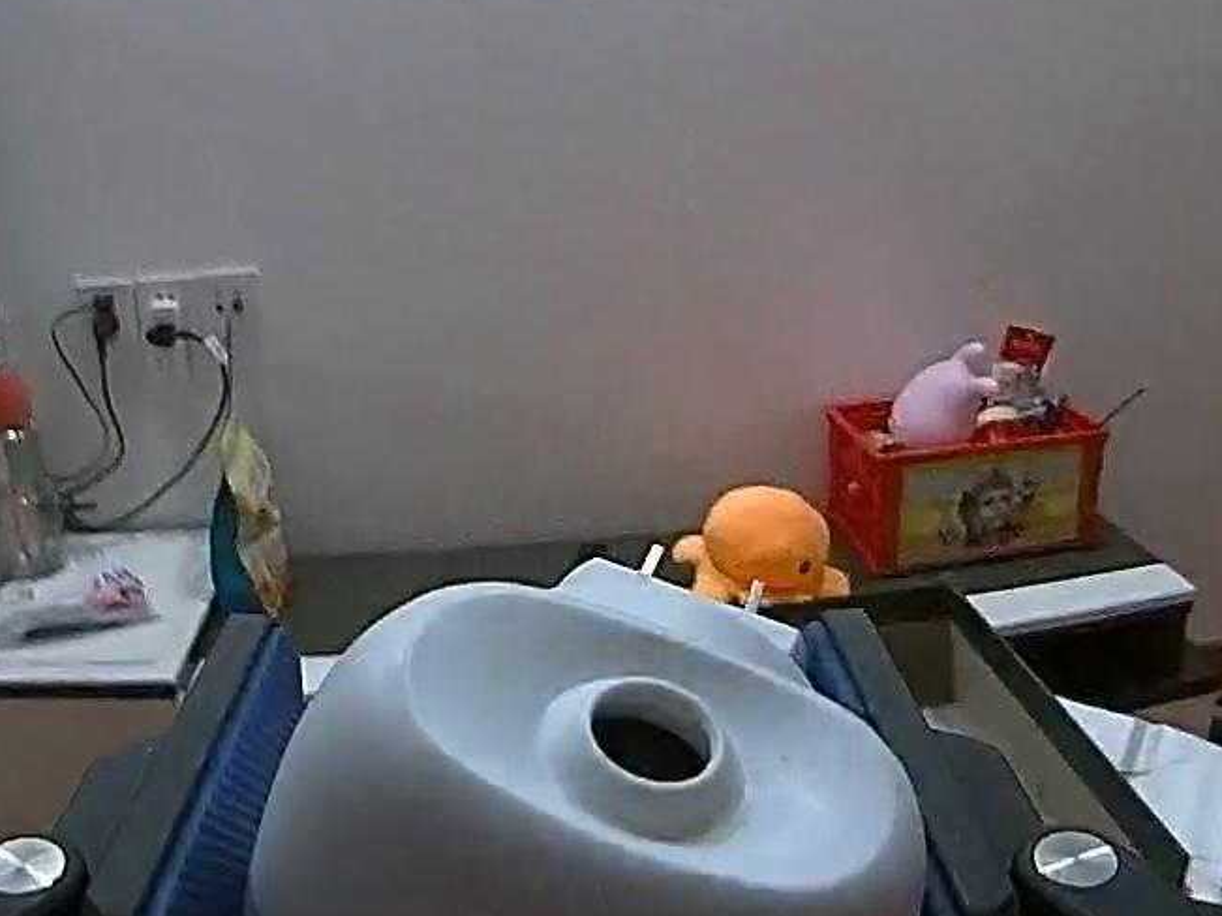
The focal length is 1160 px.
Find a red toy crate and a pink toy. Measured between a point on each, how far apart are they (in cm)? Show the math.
Red toy crate: pixel (1007, 496), depth: about 131.9 cm
Pink toy: pixel (943, 402), depth: about 134.1 cm
Difference in the image plane: about 14.0 cm
Depth difference = 134.1 - 131.9 = 2.2 cm
Straight-line distance = sqrt(difference in the image plane^2 + depth difference^2) = sqrt(14.0^2 + 2.2^2) = 14.2 cm
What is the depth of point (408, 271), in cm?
143.1
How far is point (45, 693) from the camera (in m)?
1.105
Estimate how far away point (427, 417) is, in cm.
147.1
